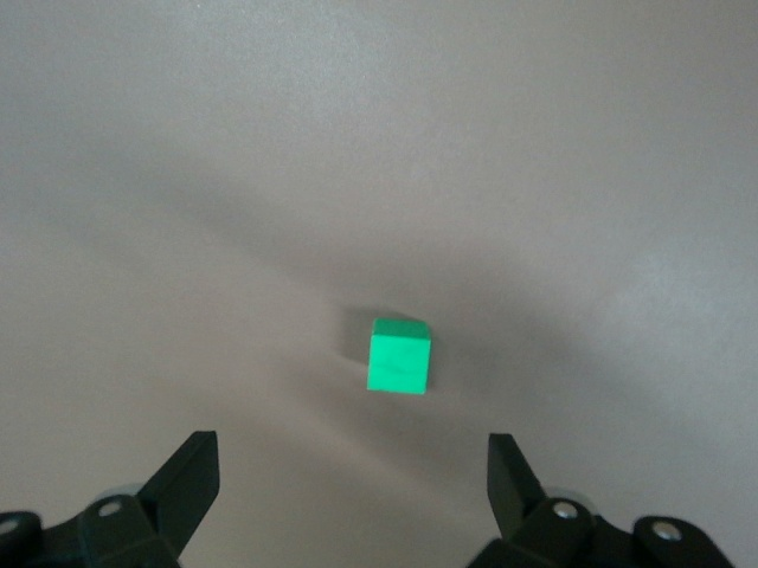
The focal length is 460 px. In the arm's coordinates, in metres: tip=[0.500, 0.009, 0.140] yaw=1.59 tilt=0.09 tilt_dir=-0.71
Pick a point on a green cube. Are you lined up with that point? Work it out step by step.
Green cube: pixel (398, 357)
Spot straight below the gripper: (374, 374)
Offset right in the picture ≈ 0.014 m
Offset up in the picture ≈ 0.009 m
Picture right, in the arm's axes = (cos(yaw), sin(yaw)) = (cos(1.59), sin(1.59)) = (-0.019, 1.000)
Picture up, in the arm's axes = (-sin(yaw), cos(yaw)) = (-1.000, -0.019)
Move = offset right · picture right + offset up · picture up = 0.014 · (-0.019, 1.000) + 0.009 · (-1.000, -0.019) = (-0.009, 0.014) m
Goal = tip + move = (0.500, 0.009) + (-0.009, 0.014) = (0.491, 0.023) m
Length of the move = √((-0.009)² + 0.014²) = 0.017 m
Lined up (within 0.02 m)? 0.017 < 0.02, so yes
